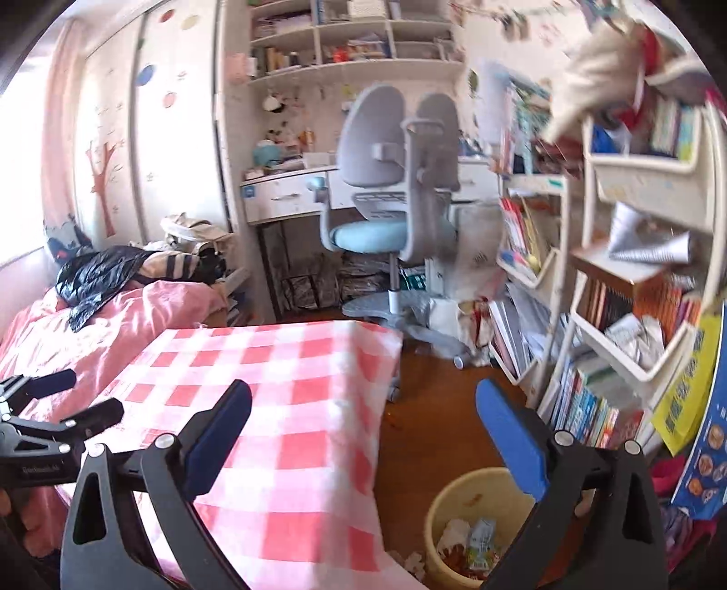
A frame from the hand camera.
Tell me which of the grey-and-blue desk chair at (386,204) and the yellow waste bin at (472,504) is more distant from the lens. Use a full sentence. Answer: As for the grey-and-blue desk chair at (386,204) and the yellow waste bin at (472,504), the farther away is the grey-and-blue desk chair.
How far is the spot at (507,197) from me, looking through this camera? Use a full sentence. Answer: The scene depth at the spot at (507,197) is 0.773 m.
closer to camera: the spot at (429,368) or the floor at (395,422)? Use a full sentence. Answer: Of the spot at (429,368) and the floor at (395,422), the lower depth value goes to the floor at (395,422).
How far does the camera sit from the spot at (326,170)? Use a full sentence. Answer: The camera sees the spot at (326,170) at a depth of 1.156 m.
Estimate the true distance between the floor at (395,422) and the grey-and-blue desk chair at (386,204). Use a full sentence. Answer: The straight-line distance between the floor at (395,422) and the grey-and-blue desk chair at (386,204) is 0.673 m.
